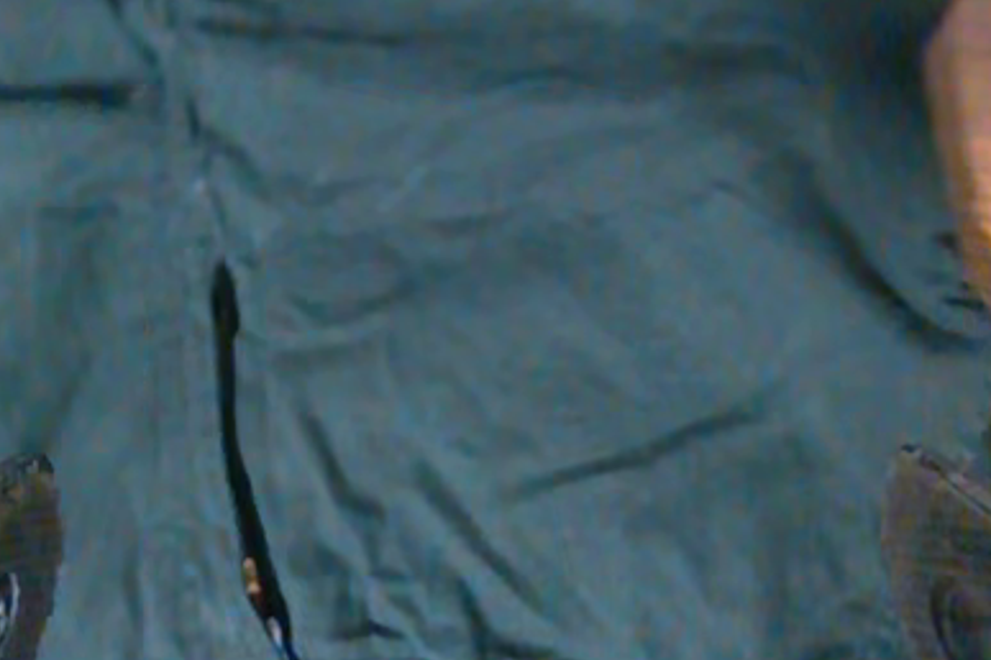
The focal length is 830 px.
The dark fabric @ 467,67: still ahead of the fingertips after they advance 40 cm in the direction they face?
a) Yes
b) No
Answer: b) No
